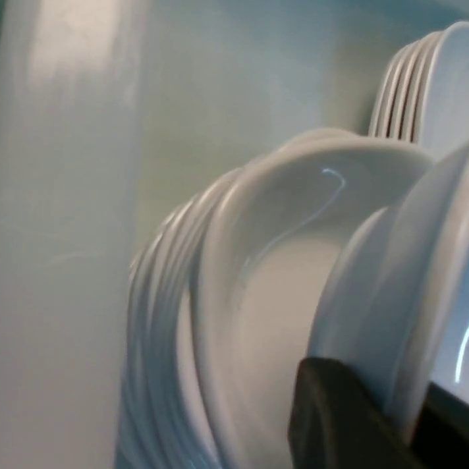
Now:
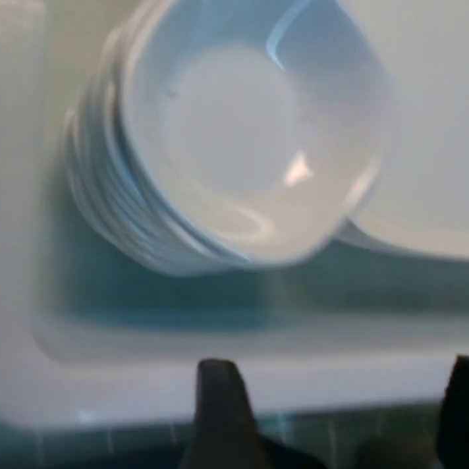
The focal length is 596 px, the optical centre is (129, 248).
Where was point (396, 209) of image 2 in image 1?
out of view
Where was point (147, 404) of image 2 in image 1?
out of view
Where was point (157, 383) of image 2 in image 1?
out of view
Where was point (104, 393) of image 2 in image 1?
out of view
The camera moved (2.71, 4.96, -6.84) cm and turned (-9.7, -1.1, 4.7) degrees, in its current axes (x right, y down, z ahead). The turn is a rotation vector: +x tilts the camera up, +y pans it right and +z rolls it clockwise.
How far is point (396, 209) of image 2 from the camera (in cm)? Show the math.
Match in image 1: out of view, so can't triangulate
Estimated depth ≈ 34.5 cm
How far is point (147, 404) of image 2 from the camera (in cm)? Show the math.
Match in image 1: out of view, so can't triangulate
Estimated depth ≈ 18.7 cm
